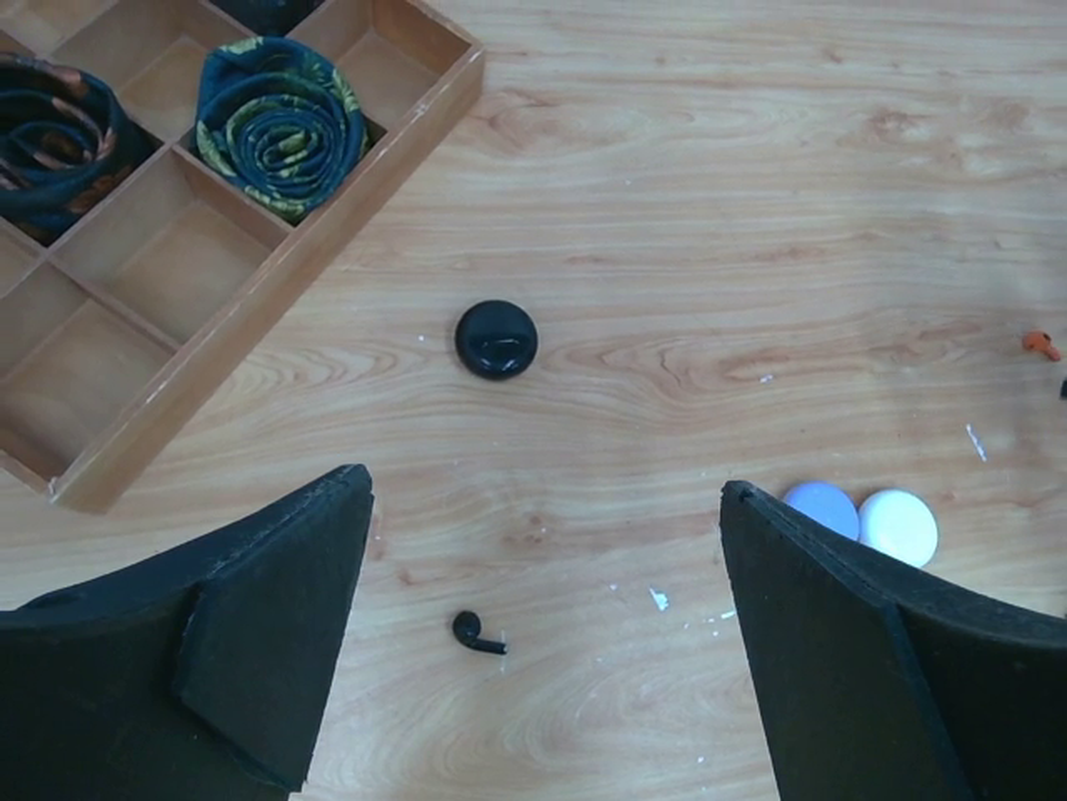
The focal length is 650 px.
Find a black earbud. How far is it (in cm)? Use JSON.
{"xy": [467, 626], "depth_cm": 34.6}
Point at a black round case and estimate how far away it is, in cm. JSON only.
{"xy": [495, 339], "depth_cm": 38.0}
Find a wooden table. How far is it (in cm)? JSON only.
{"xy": [751, 201], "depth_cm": 46.3}
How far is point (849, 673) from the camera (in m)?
0.084
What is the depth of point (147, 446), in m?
0.333
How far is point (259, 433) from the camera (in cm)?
36.0
